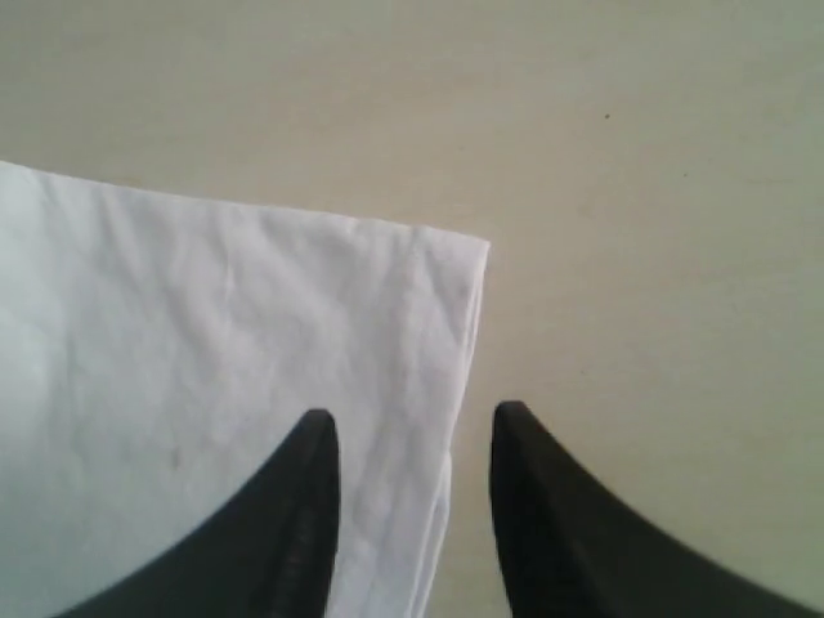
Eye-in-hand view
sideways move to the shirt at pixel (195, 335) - 0.068 metres left
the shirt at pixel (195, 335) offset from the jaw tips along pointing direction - 0.083 metres
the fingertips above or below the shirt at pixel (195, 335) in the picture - below
